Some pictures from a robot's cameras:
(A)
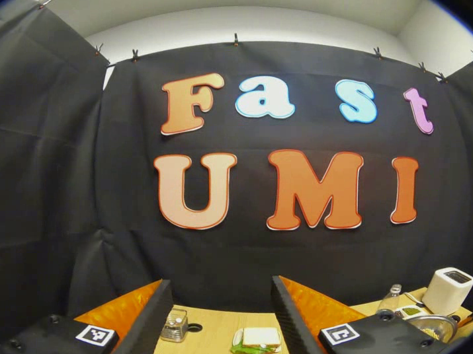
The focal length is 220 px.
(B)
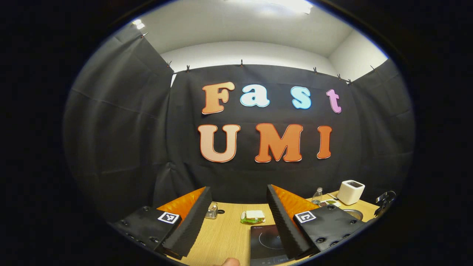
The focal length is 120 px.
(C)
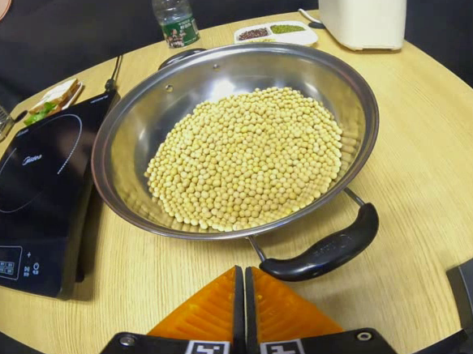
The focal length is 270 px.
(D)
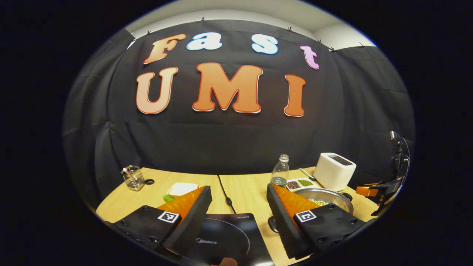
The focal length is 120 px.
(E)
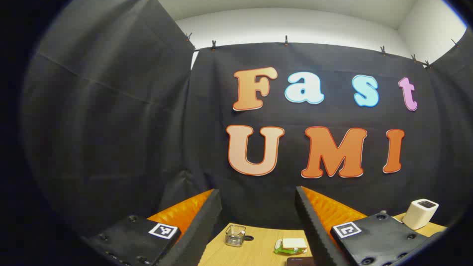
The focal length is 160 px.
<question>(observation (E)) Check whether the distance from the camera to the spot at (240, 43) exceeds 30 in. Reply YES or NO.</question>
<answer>YES</answer>
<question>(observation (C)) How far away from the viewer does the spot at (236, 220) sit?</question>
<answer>It's about 7.8 in away.</answer>
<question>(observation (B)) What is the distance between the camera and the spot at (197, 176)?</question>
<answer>Its depth is about 33.8 in.</answer>
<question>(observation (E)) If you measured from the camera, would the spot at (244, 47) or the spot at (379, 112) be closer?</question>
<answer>The spot at (379, 112), it seems.</answer>
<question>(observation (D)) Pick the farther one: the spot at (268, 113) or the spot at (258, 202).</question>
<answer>Farther: the spot at (268, 113)</answer>
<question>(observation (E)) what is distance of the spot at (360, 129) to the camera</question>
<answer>Maybe 26.7 in.</answer>
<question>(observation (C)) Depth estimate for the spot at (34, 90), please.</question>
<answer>It's 25.5 in away.</answer>
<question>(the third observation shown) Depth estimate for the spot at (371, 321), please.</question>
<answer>It's roughly 5.3 in from the lens.</answer>
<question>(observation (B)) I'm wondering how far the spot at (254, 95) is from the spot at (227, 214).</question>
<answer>~39.1 in</answer>
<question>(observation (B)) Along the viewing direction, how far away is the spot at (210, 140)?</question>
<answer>34.4 in.</answer>
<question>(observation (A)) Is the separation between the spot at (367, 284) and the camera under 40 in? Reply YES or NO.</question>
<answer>YES</answer>
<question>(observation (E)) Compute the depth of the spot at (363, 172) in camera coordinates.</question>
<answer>The camera is 25.3 in from the spot at (363, 172).</answer>
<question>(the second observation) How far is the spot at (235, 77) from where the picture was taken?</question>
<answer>37.0 in or so.</answer>
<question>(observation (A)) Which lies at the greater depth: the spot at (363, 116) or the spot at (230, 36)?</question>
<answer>The spot at (230, 36) is more distant.</answer>
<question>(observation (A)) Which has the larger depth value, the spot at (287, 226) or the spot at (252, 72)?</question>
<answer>My answer is the spot at (252, 72).</answer>
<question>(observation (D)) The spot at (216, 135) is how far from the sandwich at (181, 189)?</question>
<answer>Best guess: 14.1 in.</answer>
